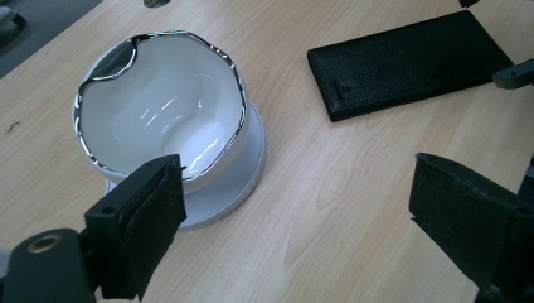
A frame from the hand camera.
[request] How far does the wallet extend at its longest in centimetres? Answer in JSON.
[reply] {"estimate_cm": 19.2}
